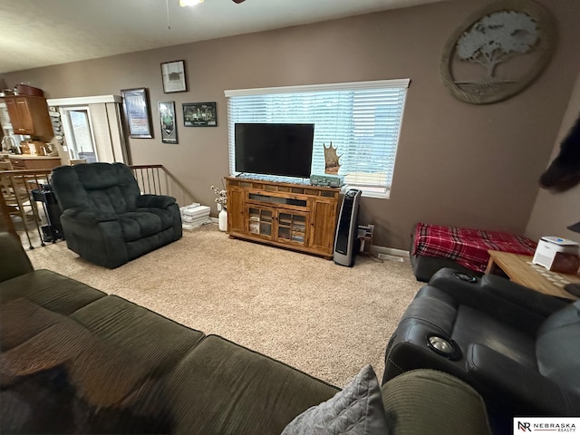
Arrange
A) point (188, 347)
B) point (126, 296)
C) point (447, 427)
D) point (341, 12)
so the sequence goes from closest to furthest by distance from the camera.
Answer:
point (447, 427) < point (188, 347) < point (126, 296) < point (341, 12)

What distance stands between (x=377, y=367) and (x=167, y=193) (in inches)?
164

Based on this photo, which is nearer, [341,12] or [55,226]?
[341,12]

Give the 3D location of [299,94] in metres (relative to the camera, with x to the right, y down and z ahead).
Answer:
(0.12, -1.55, 2.97)

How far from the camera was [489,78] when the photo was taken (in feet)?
7.22

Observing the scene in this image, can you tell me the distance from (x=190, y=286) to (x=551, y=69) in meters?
3.74

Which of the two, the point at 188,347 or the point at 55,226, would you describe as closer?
the point at 188,347

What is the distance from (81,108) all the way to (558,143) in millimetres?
7041

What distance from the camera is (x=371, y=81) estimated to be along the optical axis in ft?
8.46

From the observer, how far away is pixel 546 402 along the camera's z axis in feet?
2.40

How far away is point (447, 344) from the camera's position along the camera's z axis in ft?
3.14

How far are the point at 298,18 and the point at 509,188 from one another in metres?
2.86

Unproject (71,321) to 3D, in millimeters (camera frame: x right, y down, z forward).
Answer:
(-848, 402, 912)

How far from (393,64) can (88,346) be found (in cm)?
317

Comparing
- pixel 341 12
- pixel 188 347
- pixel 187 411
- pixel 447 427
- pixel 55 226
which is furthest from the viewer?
pixel 55 226

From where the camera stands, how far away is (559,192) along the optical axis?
205cm

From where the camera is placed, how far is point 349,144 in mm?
2887

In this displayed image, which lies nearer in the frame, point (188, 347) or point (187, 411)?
point (187, 411)

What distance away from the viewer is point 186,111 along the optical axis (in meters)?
3.62

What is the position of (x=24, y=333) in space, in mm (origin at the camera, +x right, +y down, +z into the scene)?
(-828, 360, 732)

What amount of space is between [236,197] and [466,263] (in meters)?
2.61

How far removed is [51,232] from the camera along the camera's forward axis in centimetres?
293

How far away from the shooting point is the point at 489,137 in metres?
2.33
